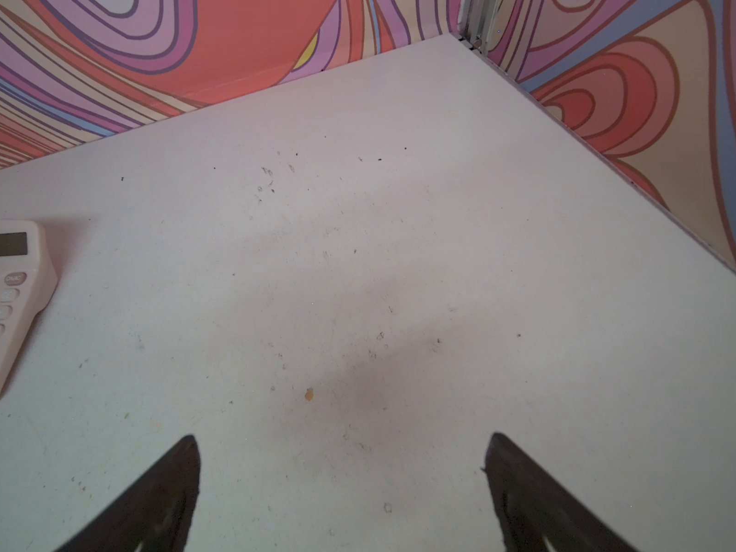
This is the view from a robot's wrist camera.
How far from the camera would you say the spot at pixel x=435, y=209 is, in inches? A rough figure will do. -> 11 in
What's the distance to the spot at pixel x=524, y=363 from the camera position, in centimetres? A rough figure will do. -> 22 cm
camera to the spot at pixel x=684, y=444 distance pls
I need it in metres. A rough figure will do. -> 0.20 m
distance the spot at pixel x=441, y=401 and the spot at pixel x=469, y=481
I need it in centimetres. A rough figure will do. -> 4 cm
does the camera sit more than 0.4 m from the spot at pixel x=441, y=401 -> nope
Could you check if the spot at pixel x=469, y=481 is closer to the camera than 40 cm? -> yep
